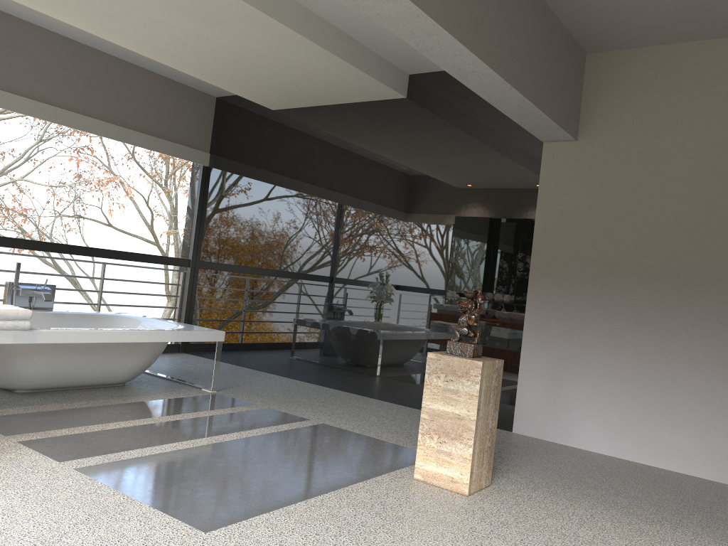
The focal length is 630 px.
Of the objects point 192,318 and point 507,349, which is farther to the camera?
point 192,318

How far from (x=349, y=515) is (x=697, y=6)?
369 centimetres

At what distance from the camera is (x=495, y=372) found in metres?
3.41

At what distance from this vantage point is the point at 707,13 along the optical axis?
4047 millimetres

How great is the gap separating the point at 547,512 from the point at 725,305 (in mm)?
2082

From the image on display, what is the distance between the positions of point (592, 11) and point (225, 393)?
156 inches

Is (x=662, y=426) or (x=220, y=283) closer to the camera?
(x=662, y=426)

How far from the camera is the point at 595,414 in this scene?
4.62m

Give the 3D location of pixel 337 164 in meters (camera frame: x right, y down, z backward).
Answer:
(-0.26, -1.01, -6.23)

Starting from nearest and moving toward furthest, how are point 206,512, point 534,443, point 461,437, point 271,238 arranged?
point 206,512 → point 461,437 → point 534,443 → point 271,238

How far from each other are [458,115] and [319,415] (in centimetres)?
280

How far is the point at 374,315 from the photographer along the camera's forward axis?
582cm

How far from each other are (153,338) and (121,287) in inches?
153

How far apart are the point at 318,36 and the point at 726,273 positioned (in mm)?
3343

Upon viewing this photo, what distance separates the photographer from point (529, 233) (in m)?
5.03

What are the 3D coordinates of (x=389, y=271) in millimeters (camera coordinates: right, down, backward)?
(231, 41, -5768)

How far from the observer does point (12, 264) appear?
6905 millimetres

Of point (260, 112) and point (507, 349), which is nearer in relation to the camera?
point (507, 349)

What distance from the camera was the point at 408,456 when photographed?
12.8 ft

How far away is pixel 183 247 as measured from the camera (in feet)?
37.5

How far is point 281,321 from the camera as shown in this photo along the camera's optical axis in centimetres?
647

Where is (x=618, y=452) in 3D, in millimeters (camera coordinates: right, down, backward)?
(1817, 1329, -4508)

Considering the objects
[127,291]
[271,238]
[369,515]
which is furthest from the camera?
[127,291]
